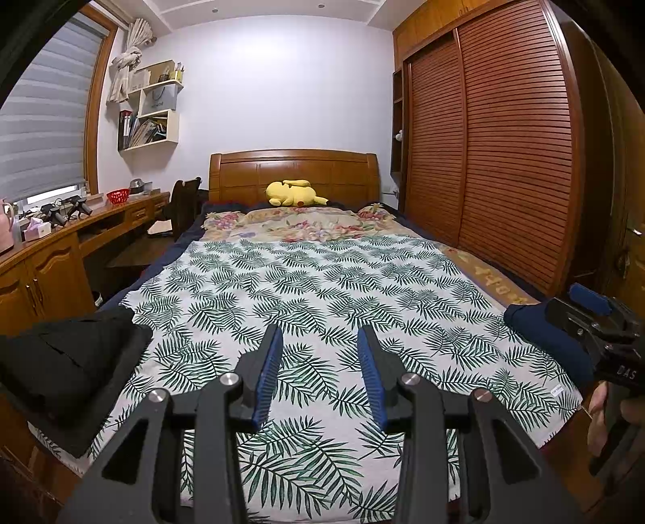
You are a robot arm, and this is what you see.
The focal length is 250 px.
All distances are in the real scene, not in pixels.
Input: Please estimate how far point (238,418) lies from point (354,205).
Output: 2040 millimetres
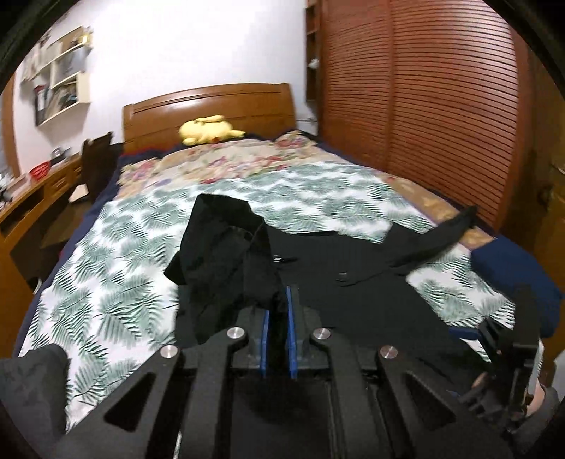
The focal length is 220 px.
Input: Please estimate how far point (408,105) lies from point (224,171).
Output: 995 millimetres
